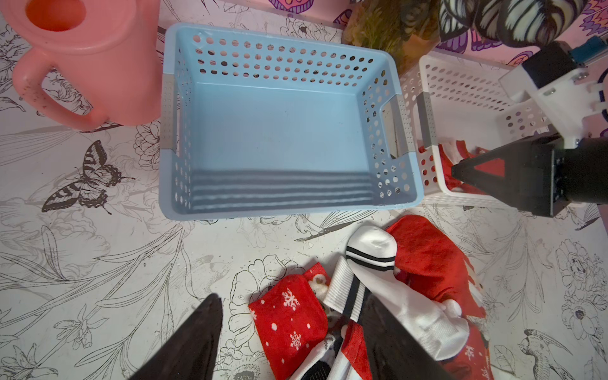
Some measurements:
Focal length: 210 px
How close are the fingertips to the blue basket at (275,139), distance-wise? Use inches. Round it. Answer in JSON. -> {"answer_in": 10}
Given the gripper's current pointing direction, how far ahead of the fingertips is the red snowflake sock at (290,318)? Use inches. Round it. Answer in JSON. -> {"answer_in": 4}
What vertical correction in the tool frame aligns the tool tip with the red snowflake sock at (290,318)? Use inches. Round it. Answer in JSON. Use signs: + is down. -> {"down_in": 6}
